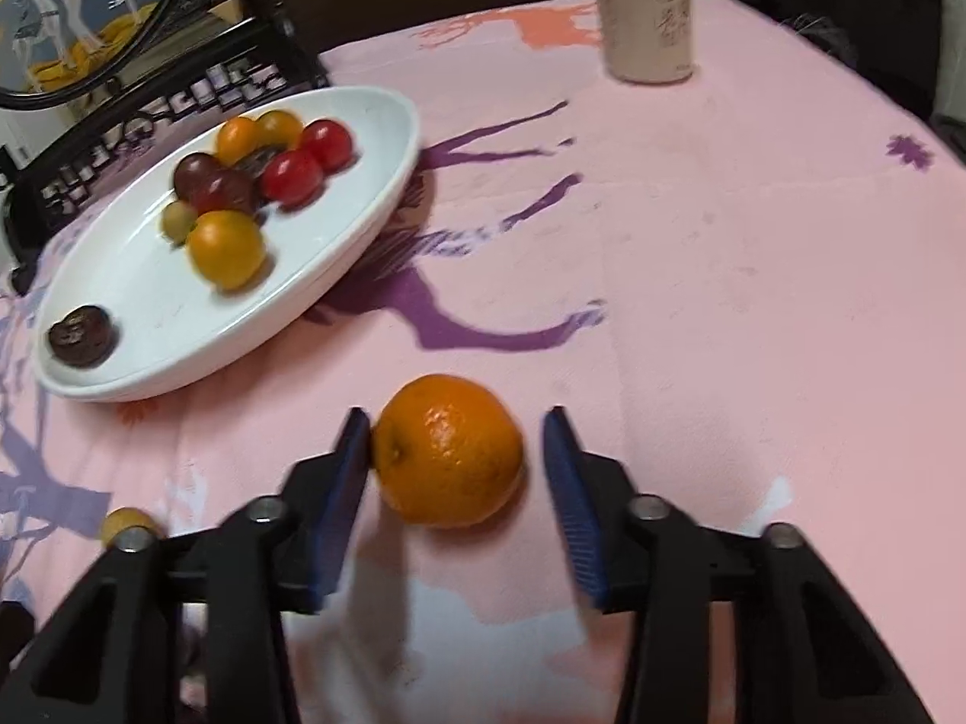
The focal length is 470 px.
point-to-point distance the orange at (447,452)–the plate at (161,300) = 8 inches
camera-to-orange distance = 4 inches
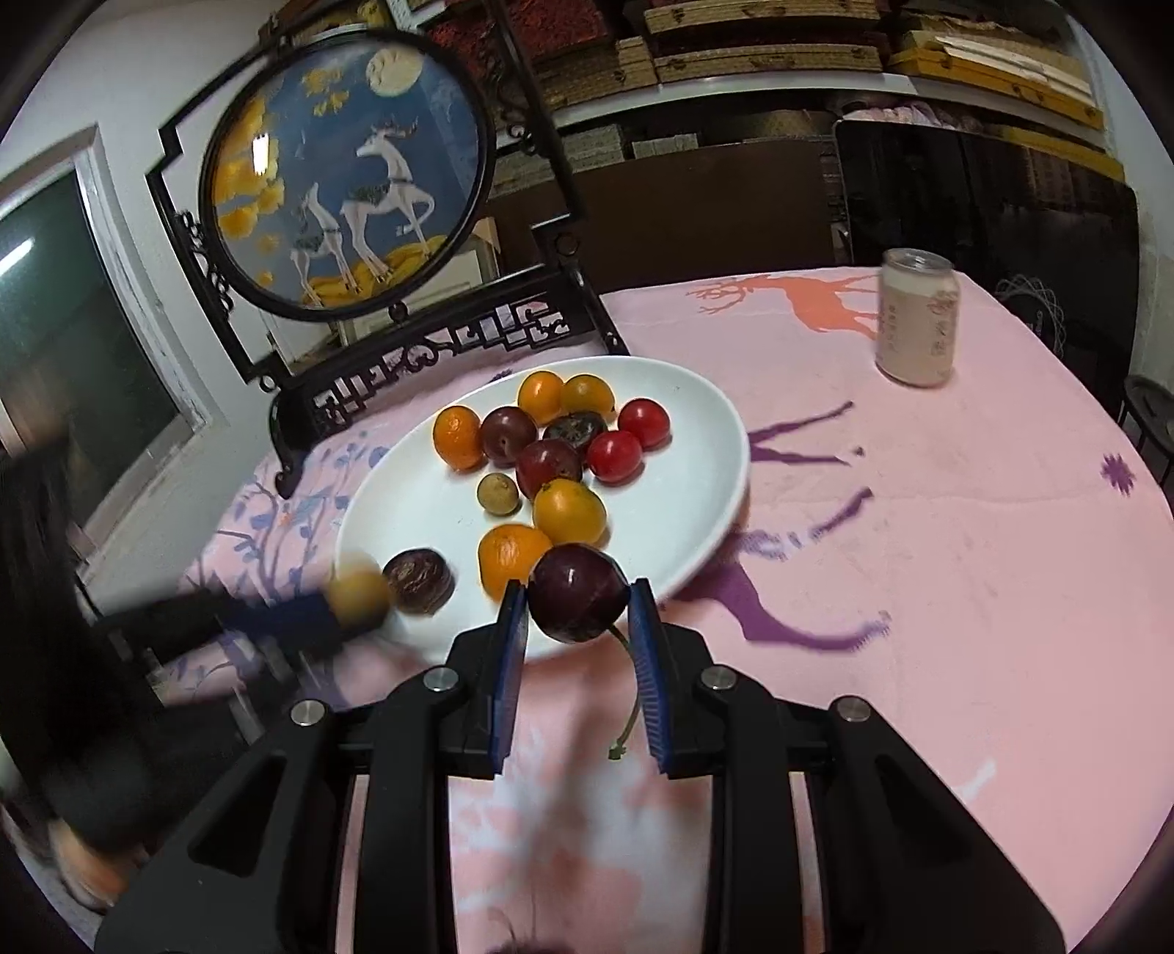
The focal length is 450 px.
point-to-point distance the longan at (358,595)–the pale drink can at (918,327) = 14 inches
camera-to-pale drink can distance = 9 inches
